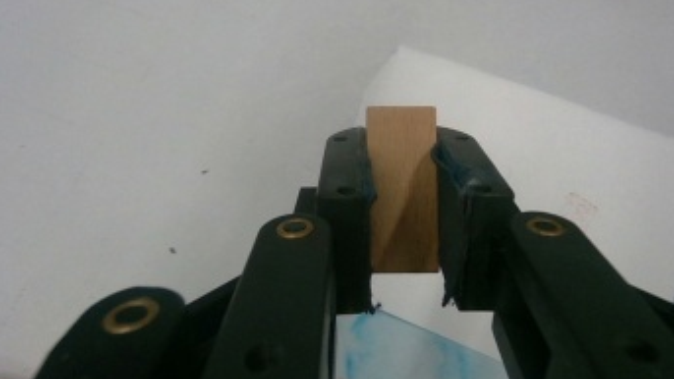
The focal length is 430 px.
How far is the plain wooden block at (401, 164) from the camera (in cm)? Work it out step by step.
Physical span ≈ 3.9 cm
Edge pixels: (401, 106), (403, 271)
Span in the image = √((403 - 401)² + (271 - 106)²) = 165 px
Depth = focal length × physical span / span in the image = 430 × 3.9 / 165 = 10.2 cm
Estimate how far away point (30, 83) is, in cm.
19.8
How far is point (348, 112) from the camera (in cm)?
18.6
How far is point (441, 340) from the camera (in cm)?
16.3
